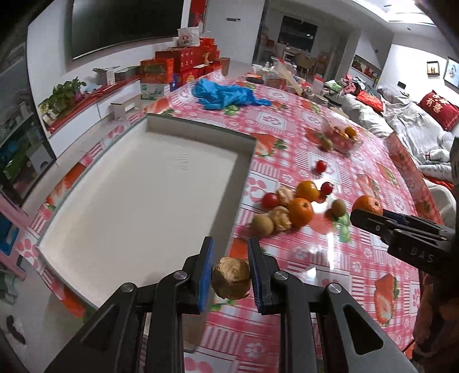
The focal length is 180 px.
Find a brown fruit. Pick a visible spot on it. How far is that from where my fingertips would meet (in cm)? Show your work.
Where the fingertips would meet: at (230, 242), depth ≈ 13.1 cm
Brown fruit: at (262, 225), depth ≈ 18.9 cm
Ahead = object depth - fingertip depth = 18.9 - 13.1 = 5.8 cm
Right of the fingertips ≈ 3.4 cm
Down from the fingertips ≈ -0.3 cm
Total distance = sqrt(ahead^2 + right^2 + down^2) = sqrt(5.8^2 + 3.4^2 + (-0.3)^2) = 6.7 cm
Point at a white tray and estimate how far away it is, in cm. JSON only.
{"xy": [168, 185], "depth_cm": 22.5}
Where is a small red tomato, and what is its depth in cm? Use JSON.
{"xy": [270, 201], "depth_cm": 22.0}
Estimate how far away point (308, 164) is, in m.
0.310
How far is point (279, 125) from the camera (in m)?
0.389
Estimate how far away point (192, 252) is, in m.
0.176
